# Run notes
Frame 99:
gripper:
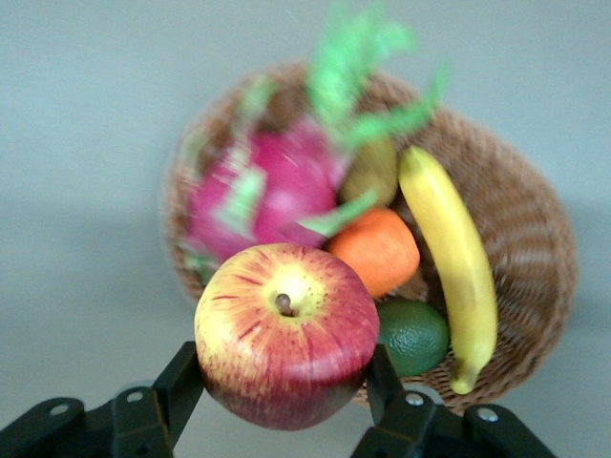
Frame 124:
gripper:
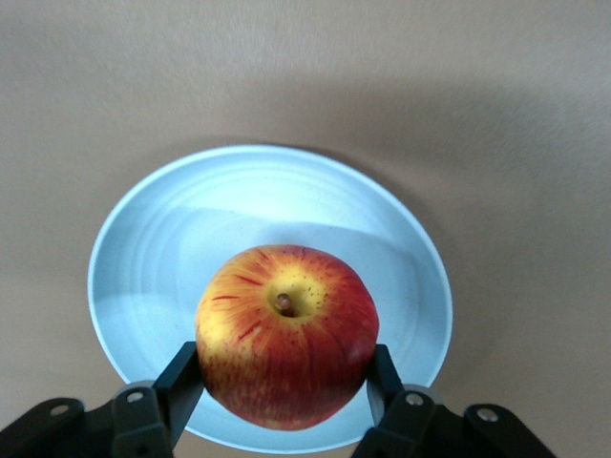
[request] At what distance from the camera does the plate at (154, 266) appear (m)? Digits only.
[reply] 0.213
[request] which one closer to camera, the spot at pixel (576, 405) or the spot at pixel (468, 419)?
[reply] spot at pixel (468, 419)
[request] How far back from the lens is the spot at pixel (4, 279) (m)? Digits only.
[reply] 0.238
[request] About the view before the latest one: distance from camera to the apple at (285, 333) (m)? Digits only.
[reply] 0.123
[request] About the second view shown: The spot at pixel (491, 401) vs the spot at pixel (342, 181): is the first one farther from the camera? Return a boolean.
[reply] true
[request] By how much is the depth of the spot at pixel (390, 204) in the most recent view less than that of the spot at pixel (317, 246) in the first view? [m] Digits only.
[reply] 0.092
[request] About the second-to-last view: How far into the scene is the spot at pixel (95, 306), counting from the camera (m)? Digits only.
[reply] 0.357
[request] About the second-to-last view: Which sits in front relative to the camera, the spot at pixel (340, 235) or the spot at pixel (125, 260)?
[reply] spot at pixel (340, 235)
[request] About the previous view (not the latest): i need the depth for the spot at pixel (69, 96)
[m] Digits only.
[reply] 0.334
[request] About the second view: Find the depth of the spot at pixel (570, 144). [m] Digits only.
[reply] 0.183
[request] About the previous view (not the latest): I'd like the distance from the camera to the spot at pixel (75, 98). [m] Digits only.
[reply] 0.335
